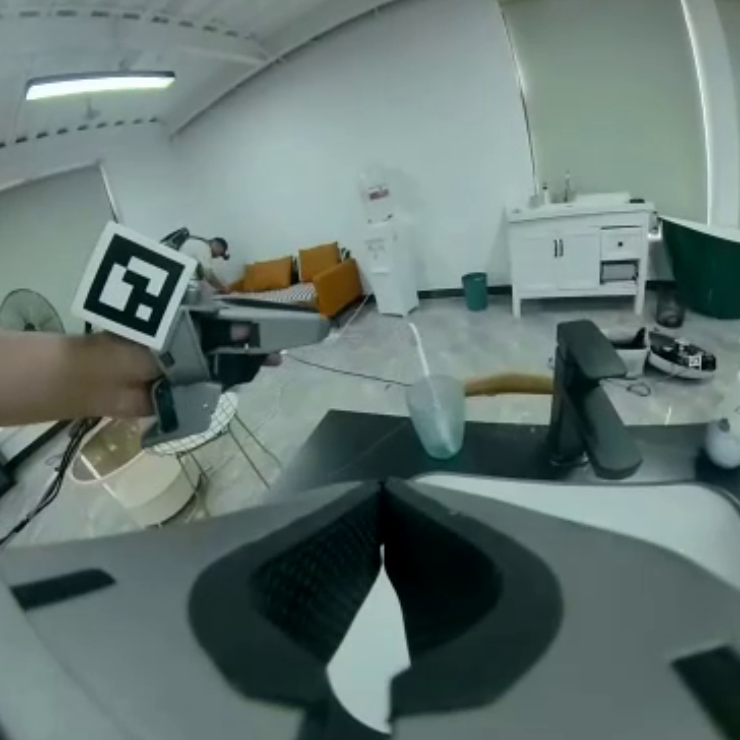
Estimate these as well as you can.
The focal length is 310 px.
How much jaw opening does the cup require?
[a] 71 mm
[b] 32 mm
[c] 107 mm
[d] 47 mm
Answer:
[a] 71 mm
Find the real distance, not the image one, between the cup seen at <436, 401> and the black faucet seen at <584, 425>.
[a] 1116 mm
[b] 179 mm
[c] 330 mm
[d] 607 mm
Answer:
[b] 179 mm
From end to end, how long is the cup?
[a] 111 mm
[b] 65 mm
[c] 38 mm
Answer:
[a] 111 mm
